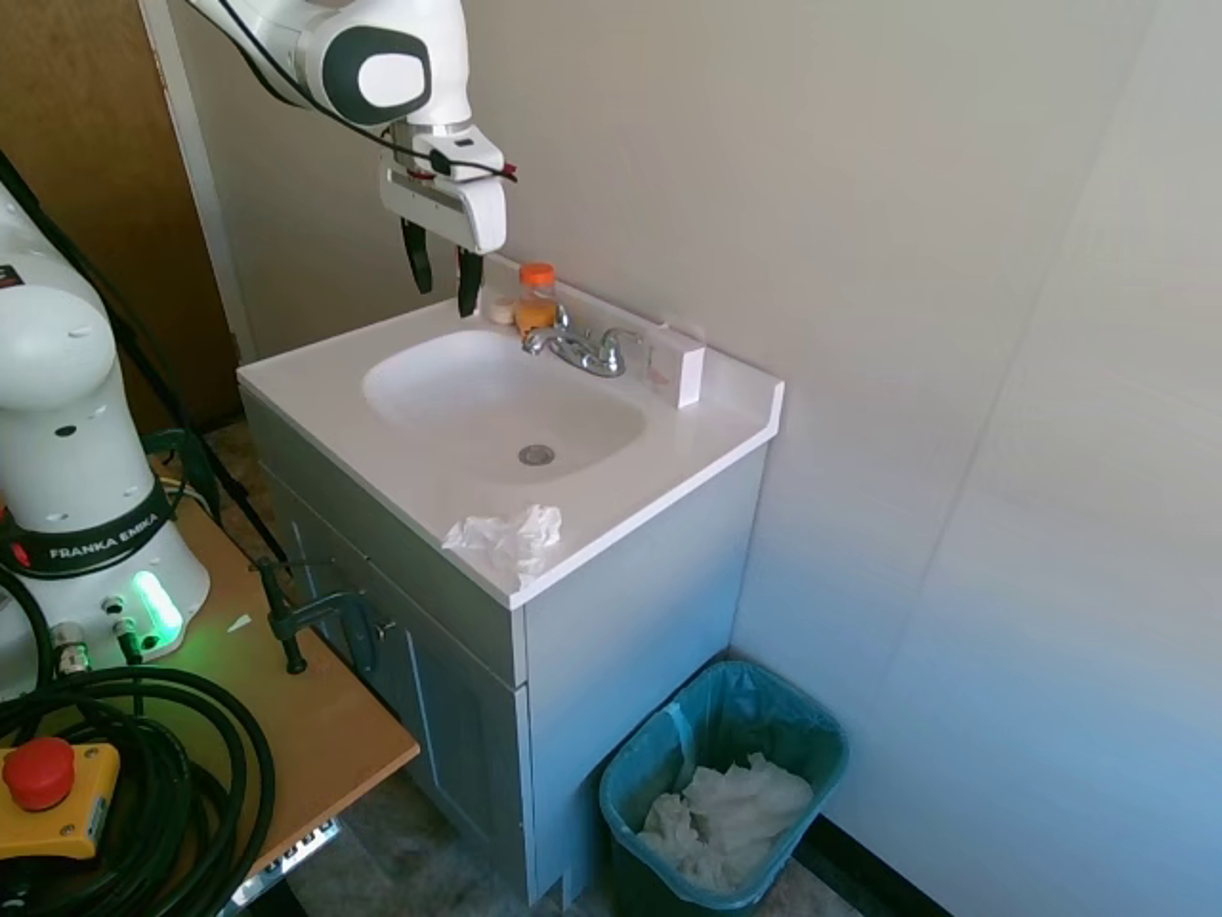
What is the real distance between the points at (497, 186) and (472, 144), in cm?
4.8
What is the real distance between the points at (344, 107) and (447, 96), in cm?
11.8
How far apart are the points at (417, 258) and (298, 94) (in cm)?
23.6
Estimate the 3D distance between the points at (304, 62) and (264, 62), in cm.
6.9
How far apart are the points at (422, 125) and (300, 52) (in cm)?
12.8
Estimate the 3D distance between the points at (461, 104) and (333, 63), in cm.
14.9
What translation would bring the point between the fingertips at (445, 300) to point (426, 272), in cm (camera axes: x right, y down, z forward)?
-2.6, -3.8, 0.8
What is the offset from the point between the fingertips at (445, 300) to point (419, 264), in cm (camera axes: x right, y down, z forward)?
-3.2, -4.4, -0.6
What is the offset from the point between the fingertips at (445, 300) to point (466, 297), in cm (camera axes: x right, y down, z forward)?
3.5, 0.5, -4.6
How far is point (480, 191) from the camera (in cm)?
79.1
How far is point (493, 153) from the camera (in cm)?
79.4
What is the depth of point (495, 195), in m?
0.804
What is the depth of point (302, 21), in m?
0.698
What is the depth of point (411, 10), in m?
0.709
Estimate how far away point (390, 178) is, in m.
0.885
